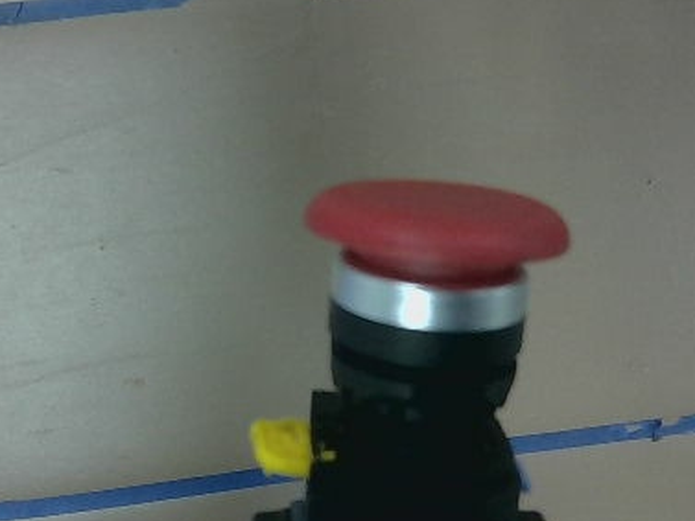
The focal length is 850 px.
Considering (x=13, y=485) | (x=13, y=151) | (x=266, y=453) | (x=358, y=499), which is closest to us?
(x=358, y=499)

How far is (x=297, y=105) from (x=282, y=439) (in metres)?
0.27

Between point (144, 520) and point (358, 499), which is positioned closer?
point (358, 499)

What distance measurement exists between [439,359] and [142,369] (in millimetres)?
307

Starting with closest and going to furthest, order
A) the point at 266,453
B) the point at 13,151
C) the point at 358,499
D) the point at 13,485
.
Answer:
the point at 358,499
the point at 266,453
the point at 13,151
the point at 13,485

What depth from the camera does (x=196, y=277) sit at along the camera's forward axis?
414 mm

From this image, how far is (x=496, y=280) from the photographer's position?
142 millimetres

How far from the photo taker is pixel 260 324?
42.1 cm

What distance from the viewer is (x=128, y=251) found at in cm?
40.8

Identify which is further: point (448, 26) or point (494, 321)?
point (448, 26)

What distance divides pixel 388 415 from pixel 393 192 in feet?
0.14

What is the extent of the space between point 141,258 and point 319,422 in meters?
0.28

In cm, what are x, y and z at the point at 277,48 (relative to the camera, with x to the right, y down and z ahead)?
(-3.3, -9.9, 39.6)

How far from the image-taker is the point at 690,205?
42.9cm

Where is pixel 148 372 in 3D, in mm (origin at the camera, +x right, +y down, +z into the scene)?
(-98, 56, 421)

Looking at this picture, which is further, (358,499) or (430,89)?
(430,89)

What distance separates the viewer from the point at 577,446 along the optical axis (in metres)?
0.45

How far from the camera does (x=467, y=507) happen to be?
13.7 centimetres

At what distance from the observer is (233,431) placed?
1.411 ft

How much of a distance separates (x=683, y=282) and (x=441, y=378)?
1.103 feet

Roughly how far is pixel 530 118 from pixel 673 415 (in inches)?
6.87

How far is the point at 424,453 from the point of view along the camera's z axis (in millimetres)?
139

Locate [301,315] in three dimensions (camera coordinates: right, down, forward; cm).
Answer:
(-2.3, 2.7, 42.2)
